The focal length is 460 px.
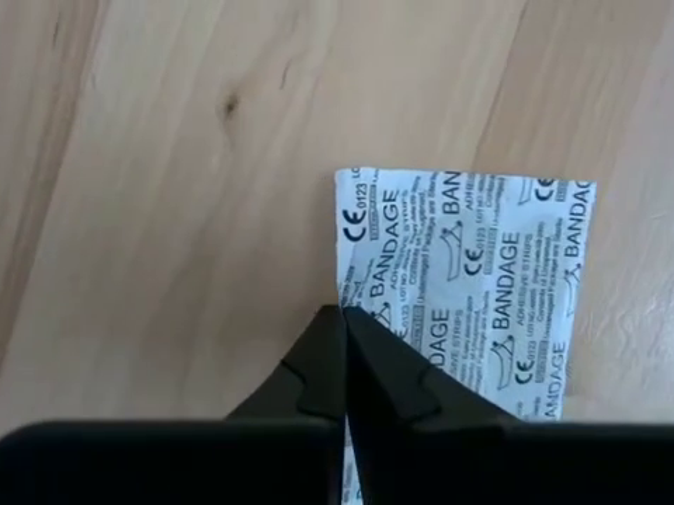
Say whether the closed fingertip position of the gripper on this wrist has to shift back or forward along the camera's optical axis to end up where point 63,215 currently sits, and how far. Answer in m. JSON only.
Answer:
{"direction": "back", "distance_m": 0.020}

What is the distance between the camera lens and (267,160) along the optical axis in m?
0.104

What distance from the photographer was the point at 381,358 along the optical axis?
3.07 inches

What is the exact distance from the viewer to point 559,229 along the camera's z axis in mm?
134

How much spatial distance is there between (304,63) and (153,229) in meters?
0.050

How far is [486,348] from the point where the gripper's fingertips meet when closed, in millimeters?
46

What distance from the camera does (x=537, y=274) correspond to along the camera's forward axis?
13.3cm

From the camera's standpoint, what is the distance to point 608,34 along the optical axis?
13.3 centimetres

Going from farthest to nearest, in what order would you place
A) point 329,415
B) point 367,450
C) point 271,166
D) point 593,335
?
point 593,335 → point 271,166 → point 367,450 → point 329,415

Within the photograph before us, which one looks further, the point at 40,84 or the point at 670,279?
the point at 670,279

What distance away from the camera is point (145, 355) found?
0.326 ft

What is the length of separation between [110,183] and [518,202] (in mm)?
103

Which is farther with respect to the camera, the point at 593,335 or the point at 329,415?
the point at 593,335

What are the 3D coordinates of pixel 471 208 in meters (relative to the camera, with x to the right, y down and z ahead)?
(0.035, -0.012, 0.124)

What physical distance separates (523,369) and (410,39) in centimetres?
9.6

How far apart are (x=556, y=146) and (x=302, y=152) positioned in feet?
0.244

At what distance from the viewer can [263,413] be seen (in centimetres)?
5.8

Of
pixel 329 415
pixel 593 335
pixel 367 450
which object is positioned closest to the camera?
pixel 329 415

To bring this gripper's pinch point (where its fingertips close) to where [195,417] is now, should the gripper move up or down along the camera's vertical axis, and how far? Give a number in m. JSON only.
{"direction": "down", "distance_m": 0.021}

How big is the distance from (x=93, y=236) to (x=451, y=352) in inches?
3.74

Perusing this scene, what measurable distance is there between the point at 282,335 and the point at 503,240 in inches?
2.58

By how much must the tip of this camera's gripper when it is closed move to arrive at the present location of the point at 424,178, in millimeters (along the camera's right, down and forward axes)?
(20, -37, 8)

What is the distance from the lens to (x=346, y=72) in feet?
0.353

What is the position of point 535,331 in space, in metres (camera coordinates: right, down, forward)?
(0.057, 0.023, 0.136)

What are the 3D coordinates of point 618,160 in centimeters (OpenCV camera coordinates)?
(8.3, -2.7, 14.1)

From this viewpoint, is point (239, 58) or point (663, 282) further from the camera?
point (663, 282)

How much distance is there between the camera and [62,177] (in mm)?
89
